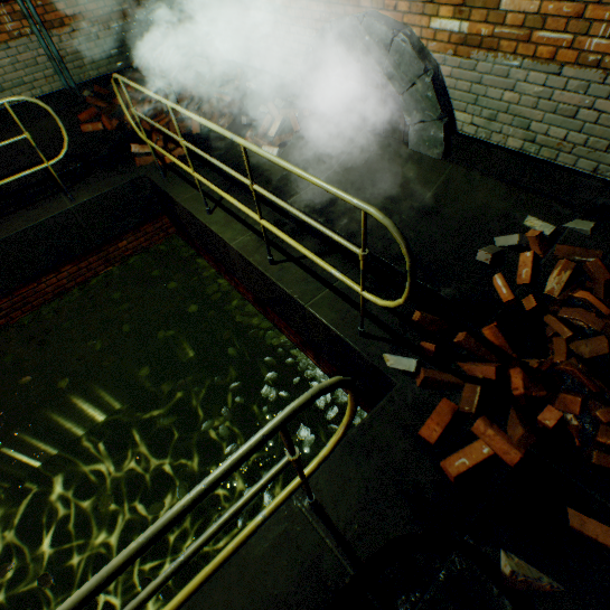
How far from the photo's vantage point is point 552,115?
9.53ft

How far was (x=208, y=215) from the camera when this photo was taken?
433 cm

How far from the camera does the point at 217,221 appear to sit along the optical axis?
167 inches

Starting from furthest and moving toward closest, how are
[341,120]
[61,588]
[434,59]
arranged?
[61,588] > [341,120] > [434,59]

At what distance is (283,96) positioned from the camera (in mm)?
5234

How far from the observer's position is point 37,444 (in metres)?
6.72

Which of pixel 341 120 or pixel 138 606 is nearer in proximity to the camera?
pixel 138 606

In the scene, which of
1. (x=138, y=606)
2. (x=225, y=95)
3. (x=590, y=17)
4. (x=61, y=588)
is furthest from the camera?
(x=61, y=588)

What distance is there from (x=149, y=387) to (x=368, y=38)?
7.36 m

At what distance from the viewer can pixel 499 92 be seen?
10.2 feet

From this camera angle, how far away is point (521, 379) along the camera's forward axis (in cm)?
254

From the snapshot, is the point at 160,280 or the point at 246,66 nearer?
the point at 246,66

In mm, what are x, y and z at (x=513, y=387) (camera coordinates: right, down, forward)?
(1497, 588, 2589)

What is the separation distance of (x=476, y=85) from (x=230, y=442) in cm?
724

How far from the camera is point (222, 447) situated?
7587 millimetres

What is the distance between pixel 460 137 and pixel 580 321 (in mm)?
2106

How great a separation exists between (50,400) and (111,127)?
15.7 feet

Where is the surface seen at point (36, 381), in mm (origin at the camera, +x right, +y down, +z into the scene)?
(-4394, 1226, 5980)

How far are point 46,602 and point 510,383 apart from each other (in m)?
8.27

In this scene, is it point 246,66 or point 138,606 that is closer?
point 138,606

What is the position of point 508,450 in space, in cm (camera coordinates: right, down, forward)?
(129, 91, 229)

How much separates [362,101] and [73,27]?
4.89 metres

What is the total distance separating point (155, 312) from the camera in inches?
268
